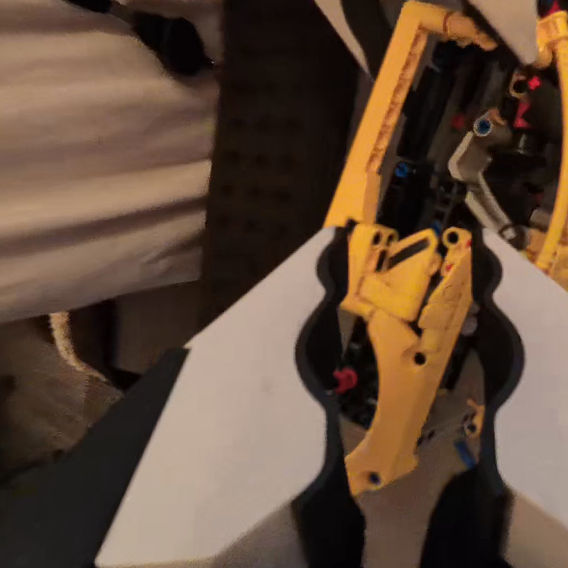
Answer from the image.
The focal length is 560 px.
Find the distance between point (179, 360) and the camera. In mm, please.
about 97 millimeters

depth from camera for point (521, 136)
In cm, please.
about 17.3 centimeters

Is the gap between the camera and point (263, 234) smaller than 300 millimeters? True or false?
false

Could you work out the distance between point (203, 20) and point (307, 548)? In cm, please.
about 38.1 centimeters

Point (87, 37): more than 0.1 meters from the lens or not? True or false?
true

